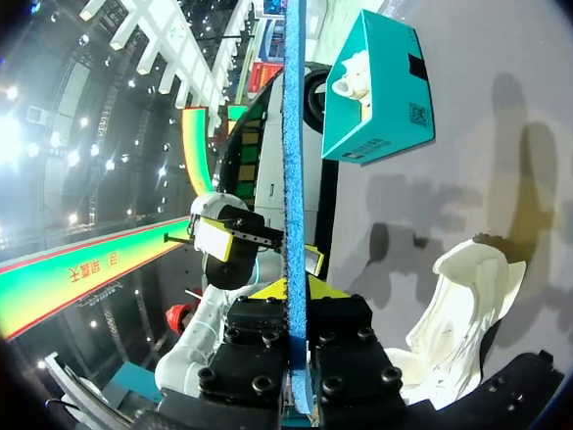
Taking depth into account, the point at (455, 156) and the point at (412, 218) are 16.2 centimetres apart.
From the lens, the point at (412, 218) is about 36.5 centimetres away.
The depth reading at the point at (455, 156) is 24.0 centimetres.
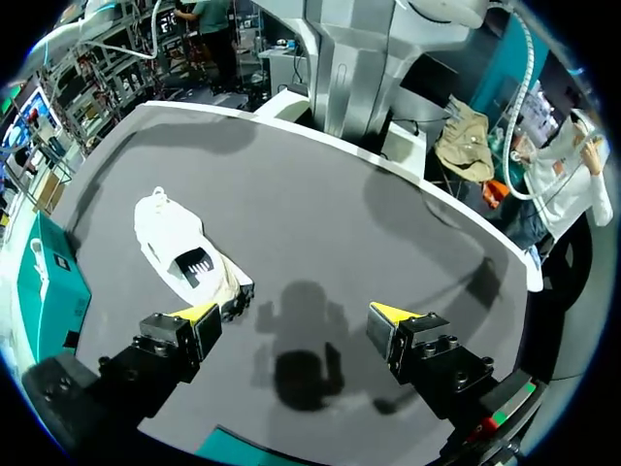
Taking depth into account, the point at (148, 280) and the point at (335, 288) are 34.3 centimetres apart.
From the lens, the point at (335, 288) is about 31.7 centimetres away.
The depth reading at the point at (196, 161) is 42.0 centimetres.
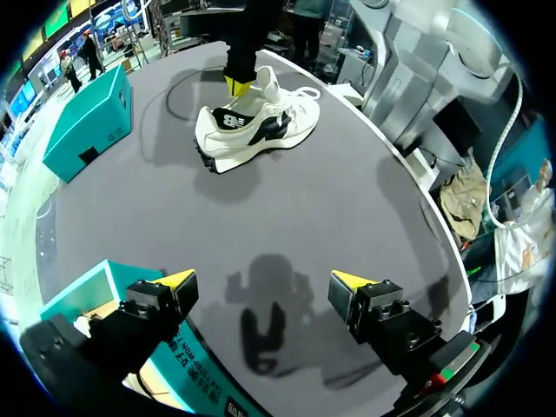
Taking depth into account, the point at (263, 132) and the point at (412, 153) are 93.5 centimetres apart.
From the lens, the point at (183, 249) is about 28.2 centimetres away.
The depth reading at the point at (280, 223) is 31.6 centimetres.
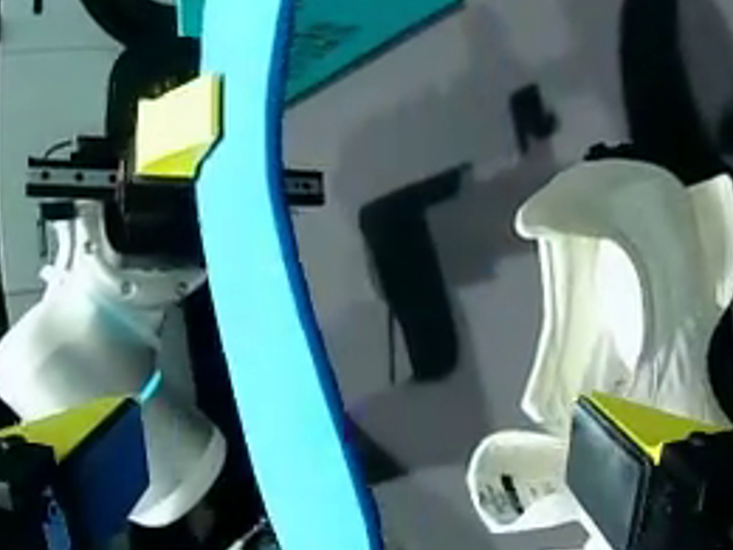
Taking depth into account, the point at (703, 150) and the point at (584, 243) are 9.5 centimetres apart.
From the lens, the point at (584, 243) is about 30.4 centimetres away.
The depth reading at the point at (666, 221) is 26.9 centimetres.
